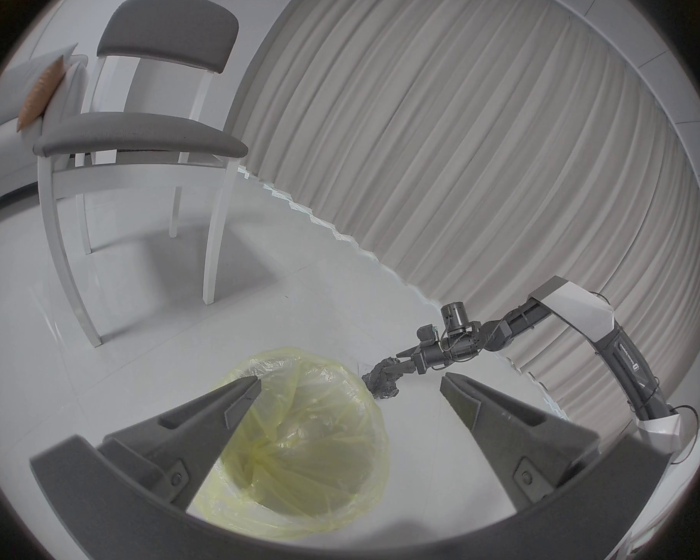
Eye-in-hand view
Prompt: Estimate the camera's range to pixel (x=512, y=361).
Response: 1.22 m.

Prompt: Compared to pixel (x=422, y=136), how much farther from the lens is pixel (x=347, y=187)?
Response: 0.30 m.

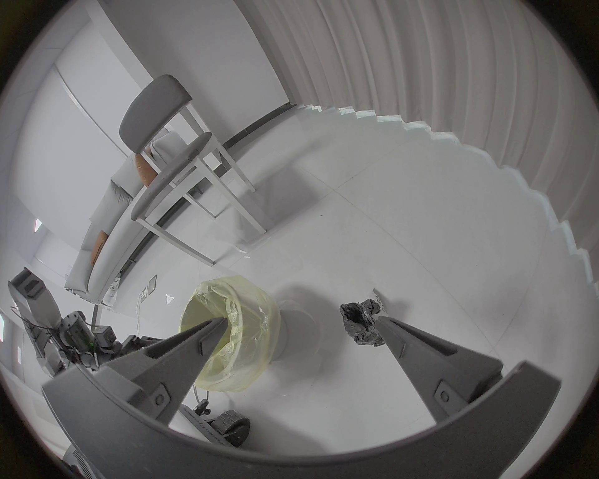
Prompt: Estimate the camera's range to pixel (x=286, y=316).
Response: 0.50 m.

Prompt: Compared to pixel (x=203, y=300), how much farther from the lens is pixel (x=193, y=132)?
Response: 0.64 m.

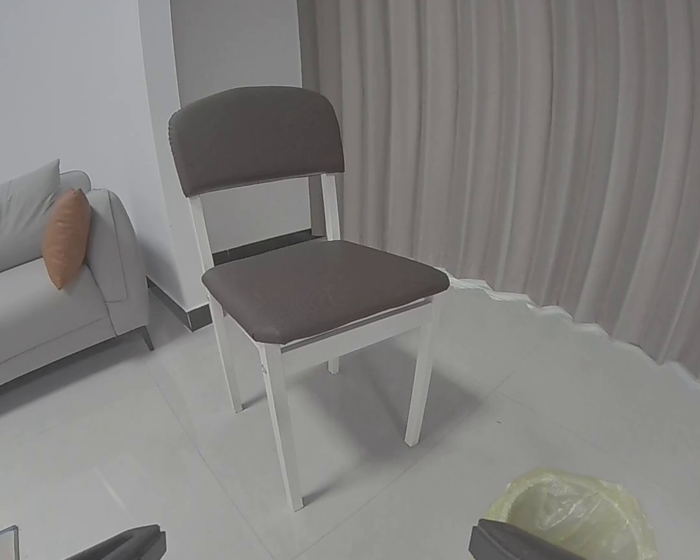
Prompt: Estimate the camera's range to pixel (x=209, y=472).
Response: 0.67 m.

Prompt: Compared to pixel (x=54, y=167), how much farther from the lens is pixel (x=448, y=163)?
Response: 0.57 m.

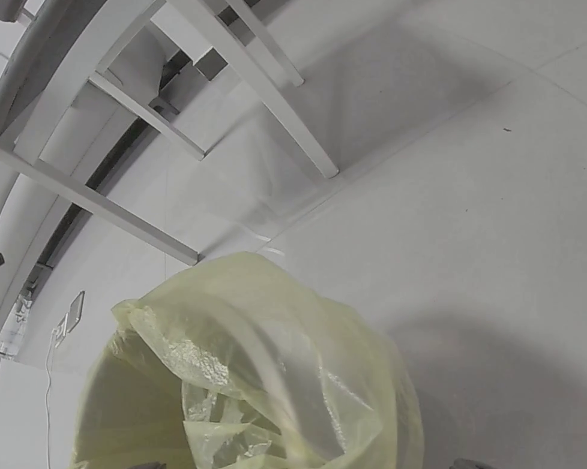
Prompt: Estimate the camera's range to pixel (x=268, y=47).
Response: 0.69 m.

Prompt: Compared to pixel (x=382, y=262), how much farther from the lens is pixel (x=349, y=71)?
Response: 0.29 m.

